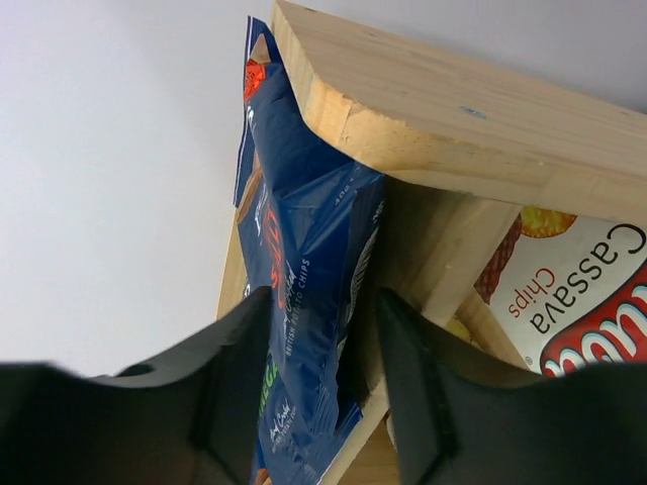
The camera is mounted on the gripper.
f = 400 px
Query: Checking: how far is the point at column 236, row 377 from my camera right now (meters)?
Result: 0.09 meters.
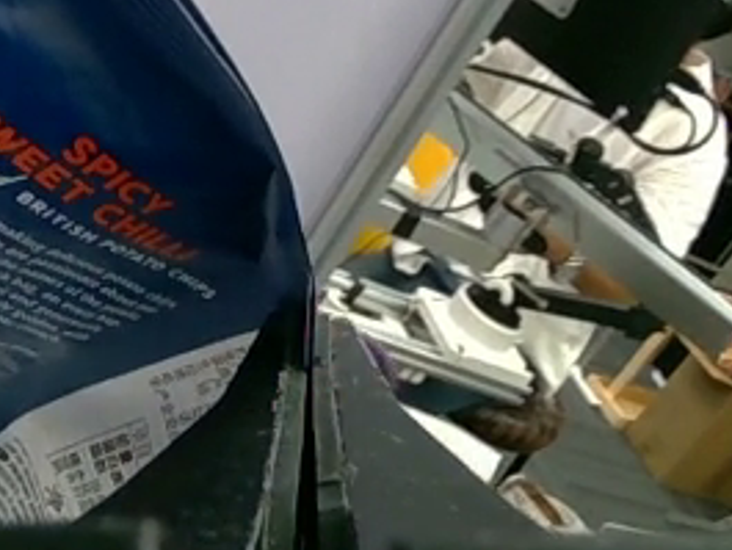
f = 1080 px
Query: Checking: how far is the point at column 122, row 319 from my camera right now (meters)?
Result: 0.15 meters.
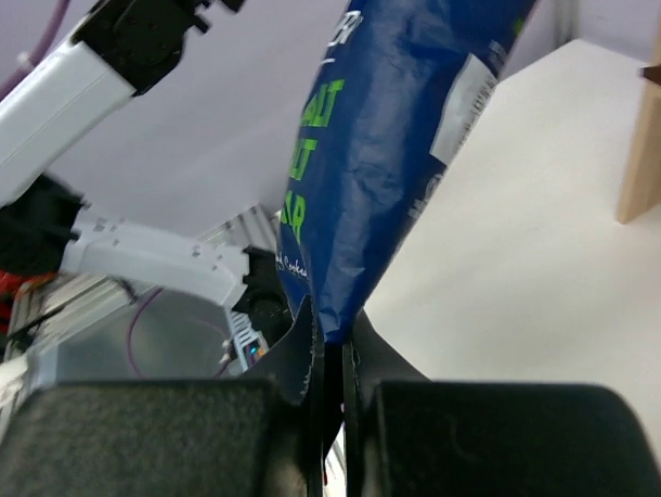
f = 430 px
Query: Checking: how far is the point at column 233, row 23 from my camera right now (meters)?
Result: 0.64 meters.
